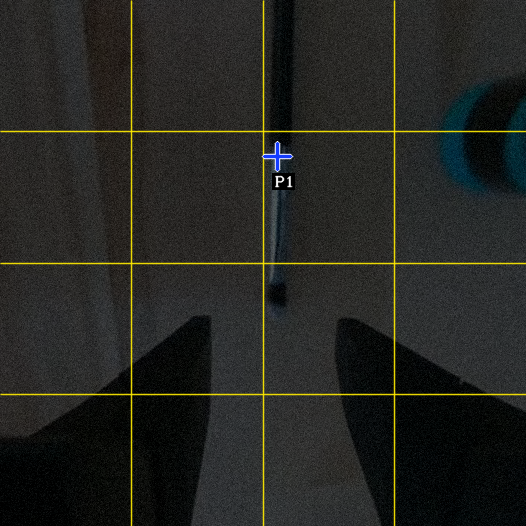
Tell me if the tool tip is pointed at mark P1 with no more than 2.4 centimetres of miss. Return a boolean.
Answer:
False
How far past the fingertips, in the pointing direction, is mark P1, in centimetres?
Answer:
4.9
